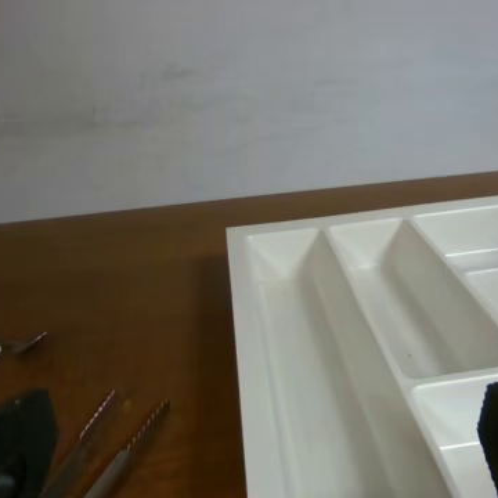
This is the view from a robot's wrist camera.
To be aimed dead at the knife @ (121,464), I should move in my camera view down.
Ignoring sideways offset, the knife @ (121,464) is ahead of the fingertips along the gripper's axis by 11.9 centimeters.
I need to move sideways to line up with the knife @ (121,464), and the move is 9.3 centimeters to the left.
